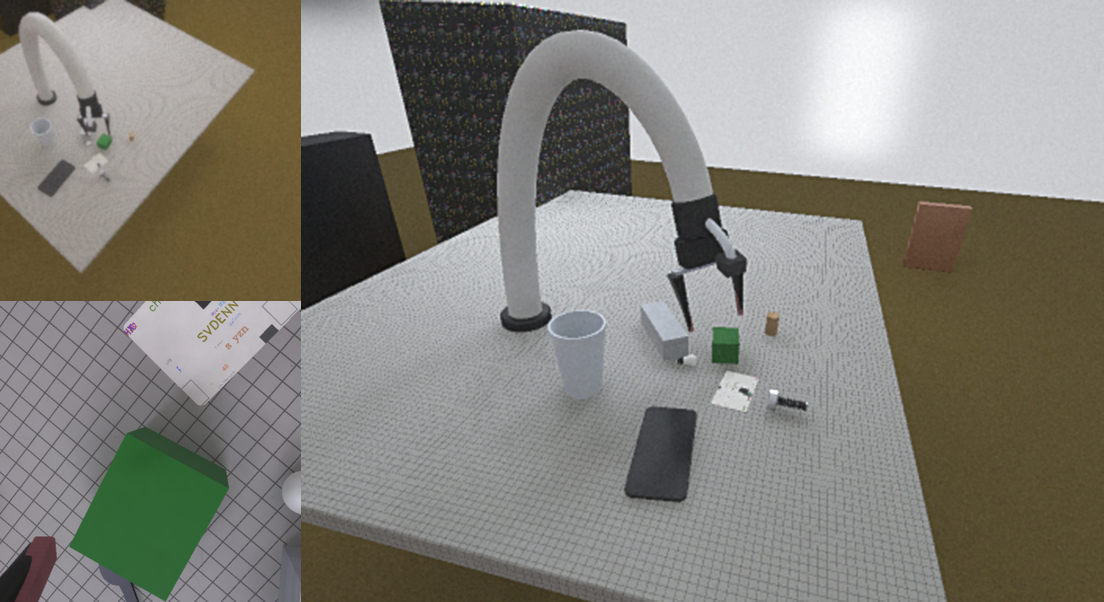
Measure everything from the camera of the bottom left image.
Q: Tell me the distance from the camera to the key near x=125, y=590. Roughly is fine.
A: 19cm.
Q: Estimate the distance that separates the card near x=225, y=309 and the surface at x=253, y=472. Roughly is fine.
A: 8cm.
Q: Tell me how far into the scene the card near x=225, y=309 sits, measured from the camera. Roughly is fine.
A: 17cm.
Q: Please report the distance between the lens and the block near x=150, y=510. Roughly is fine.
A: 15cm.
